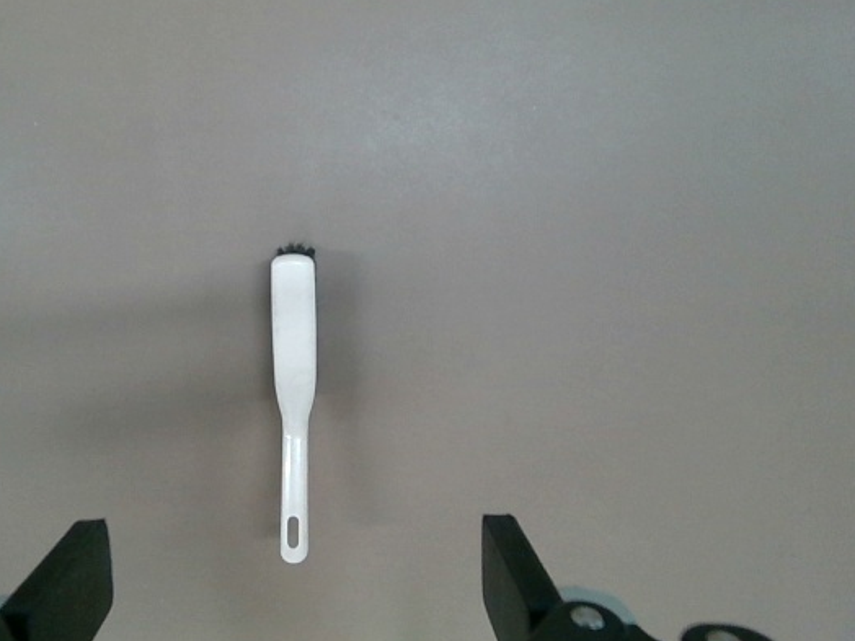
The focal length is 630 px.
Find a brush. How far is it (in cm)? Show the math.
Position in the image: (294, 343)
Edges: (291, 251), (300, 563)
Size in pixels = sqrt((300 - 291)**2 + (563 - 251)**2) = 312 px
True size ~ 27.9 cm
Distance = focal length * true size / size in pixels = 630 * 27.9 / 312 = 56.3 cm
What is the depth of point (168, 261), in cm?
60.2
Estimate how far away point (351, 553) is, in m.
0.652
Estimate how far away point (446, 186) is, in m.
0.587
